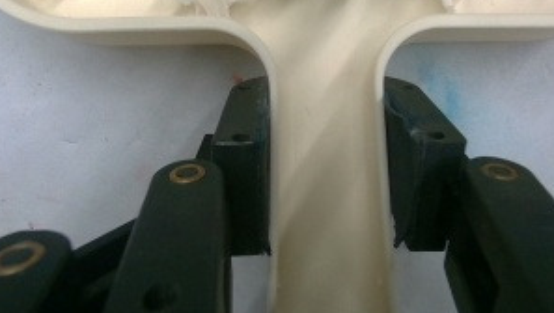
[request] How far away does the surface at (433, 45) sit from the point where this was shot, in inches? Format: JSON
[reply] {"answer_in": 4.2}
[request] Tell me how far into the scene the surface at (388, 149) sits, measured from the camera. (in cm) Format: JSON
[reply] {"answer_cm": 8.4}
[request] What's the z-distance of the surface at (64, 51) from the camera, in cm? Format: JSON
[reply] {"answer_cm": 11.5}
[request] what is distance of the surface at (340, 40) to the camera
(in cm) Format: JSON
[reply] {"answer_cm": 9.7}
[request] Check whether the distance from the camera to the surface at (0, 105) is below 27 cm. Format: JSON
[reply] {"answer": true}
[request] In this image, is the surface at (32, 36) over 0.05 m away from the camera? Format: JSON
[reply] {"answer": true}
